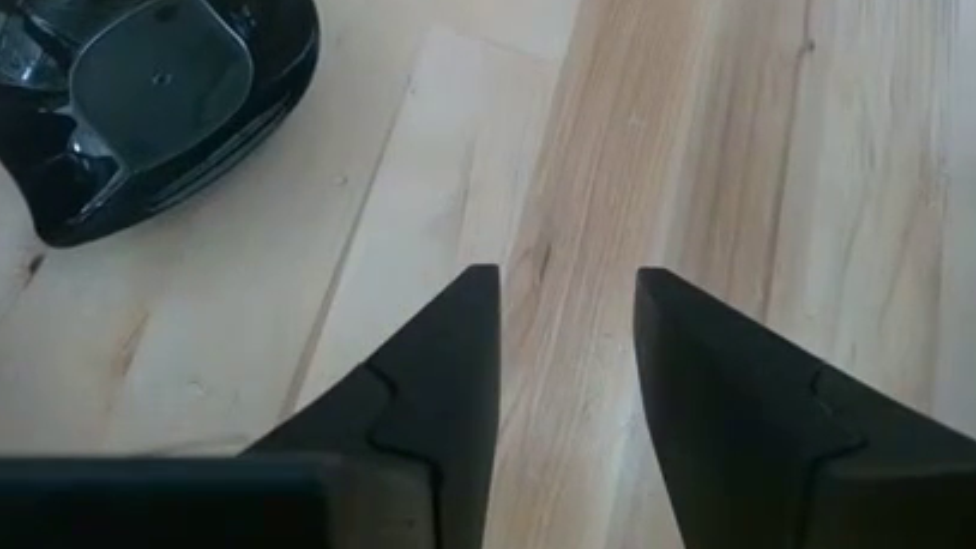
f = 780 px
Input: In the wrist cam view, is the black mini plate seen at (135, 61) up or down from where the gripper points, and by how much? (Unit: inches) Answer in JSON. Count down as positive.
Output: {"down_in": -0.3}
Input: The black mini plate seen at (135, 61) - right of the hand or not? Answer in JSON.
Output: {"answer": false}
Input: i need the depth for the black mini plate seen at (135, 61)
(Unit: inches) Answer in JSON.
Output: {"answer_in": 8.7}
